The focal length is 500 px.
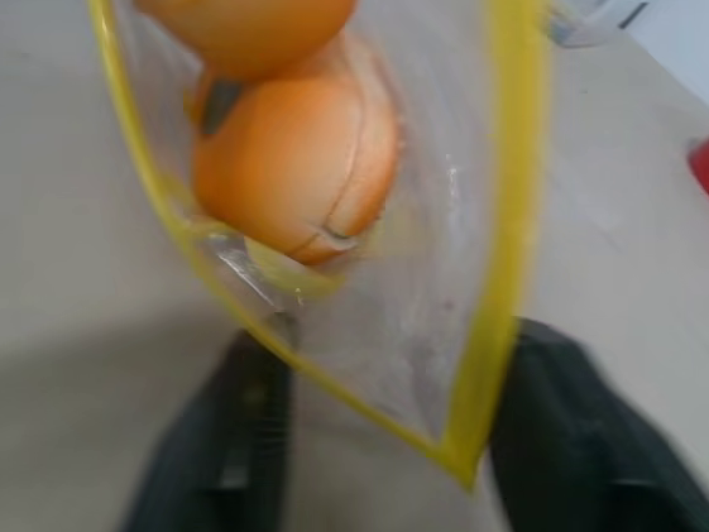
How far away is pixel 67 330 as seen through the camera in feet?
0.299

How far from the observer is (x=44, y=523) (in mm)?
70

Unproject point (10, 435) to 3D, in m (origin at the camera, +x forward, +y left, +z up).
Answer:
(0.076, 0.055, -0.027)

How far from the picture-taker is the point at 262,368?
7.5cm

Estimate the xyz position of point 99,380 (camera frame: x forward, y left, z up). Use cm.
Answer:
(8.8, 4.6, -2.1)

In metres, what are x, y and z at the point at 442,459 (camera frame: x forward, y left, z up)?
(0.082, -0.015, -0.032)

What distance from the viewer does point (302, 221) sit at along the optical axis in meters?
0.094

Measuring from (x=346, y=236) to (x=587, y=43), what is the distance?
0.407 meters

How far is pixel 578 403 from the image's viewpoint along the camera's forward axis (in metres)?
0.068

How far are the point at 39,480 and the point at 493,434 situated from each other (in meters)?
0.070

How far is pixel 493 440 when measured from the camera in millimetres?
76

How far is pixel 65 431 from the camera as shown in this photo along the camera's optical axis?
0.262ft

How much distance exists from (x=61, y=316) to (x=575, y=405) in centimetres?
8.9

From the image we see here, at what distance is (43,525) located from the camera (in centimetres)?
7.0

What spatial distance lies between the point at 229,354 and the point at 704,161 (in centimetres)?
38.1

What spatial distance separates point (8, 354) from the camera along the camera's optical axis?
0.084 meters
